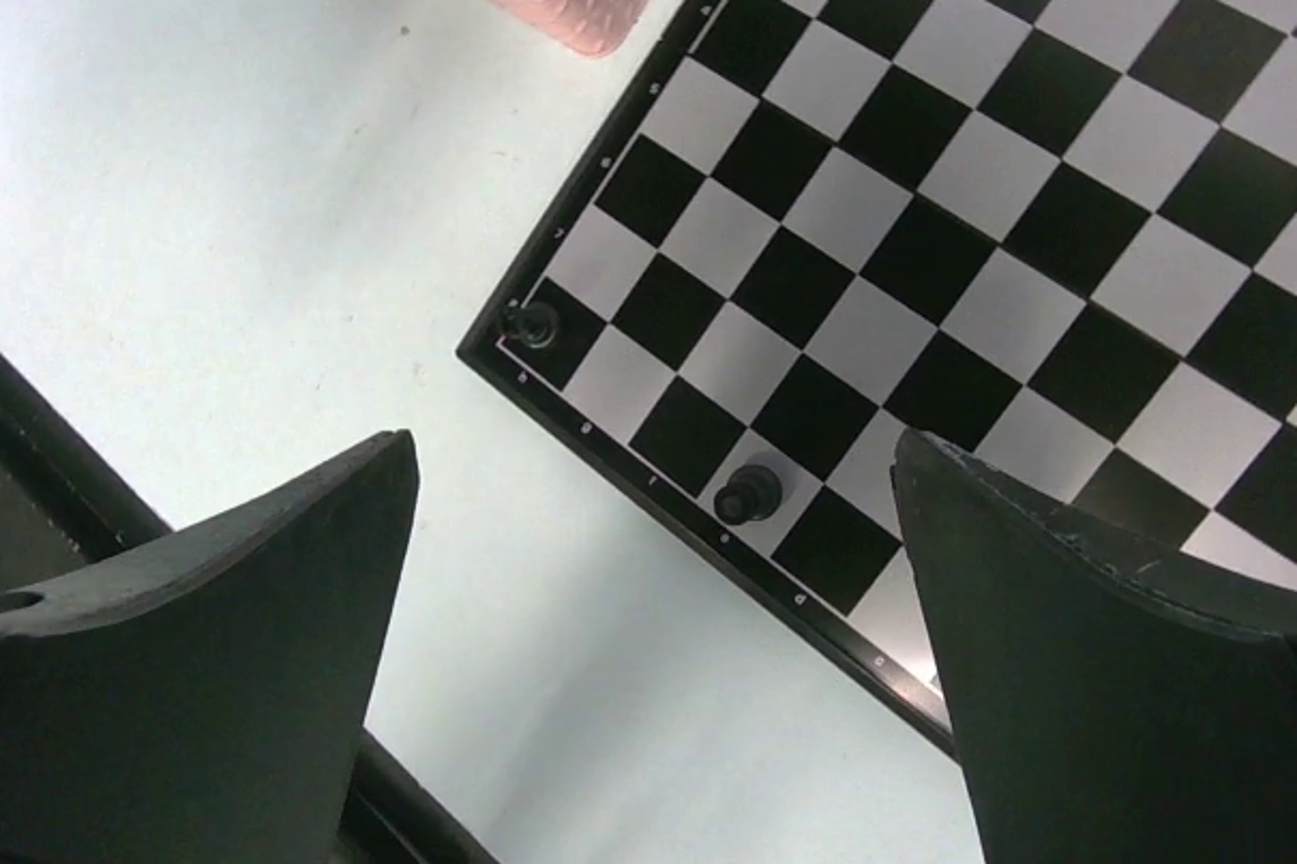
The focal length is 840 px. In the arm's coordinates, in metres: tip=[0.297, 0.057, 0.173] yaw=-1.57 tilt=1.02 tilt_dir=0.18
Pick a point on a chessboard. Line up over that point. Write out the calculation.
Chessboard: at (965, 161)
Where the gripper would land: (772, 444)
Error right in the picture ≈ 0.065 m
Error up in the picture ≈ 0.091 m
Picture right, in the arm's axes = (cos(yaw), sin(yaw)) = (cos(-1.57), sin(-1.57)) = (0.001, -1.000)
Picture up, in the arm's axes = (-sin(yaw), cos(yaw)) = (1.000, 0.001)
Move = error right × picture right + error up × picture up = 0.065 × (0.001, -1.000) + 0.091 × (1.000, 0.001) = (0.091, -0.065) m
Goal = tip + move = (0.297, 0.057) + (0.091, -0.065) = (0.388, -0.008) m
Length of the move = √(0.091² + (-0.065)²) = 0.112 m
Lined up to begin with (within 0.02 m)? 0.112 ≥ 0.02, so no
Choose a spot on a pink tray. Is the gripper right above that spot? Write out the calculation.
Pink tray: at (590, 11)
Where the gripper would land: (772, 444)
Error right in the picture ≈ -0.060 m
Error up in the picture ≈ 0.154 m
Picture right, in the arm's axes = (cos(yaw), sin(yaw)) = (cos(-1.57), sin(-1.57)) = (0.001, -1.000)
Picture up, in the arm's axes = (-sin(yaw), cos(yaw)) = (1.000, 0.001)
Move = error right × picture right + error up × picture up = -0.060 × (0.001, -1.000) + 0.154 × (1.000, 0.001) = (0.154, 0.060) m
Goal = tip + move = (0.297, 0.057) + (0.154, 0.060) = (0.451, 0.117) m
Length of the move = √(0.154² + 0.060²) = 0.165 m
Lined up (within 0.02 m)? 0.165 ≥ 0.02, so no
